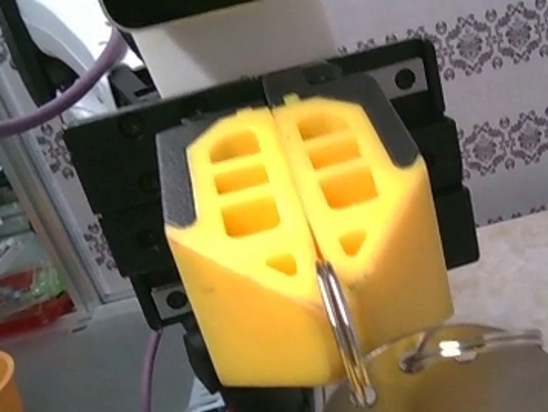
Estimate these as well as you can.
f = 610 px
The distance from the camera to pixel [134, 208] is 16.4 centimeters.
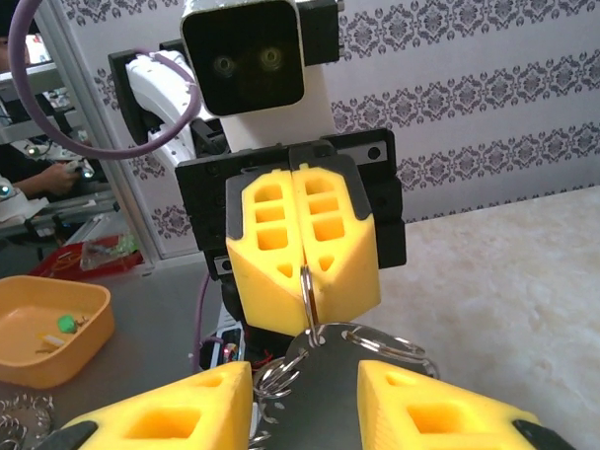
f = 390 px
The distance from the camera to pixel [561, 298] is 49.9 centimeters.
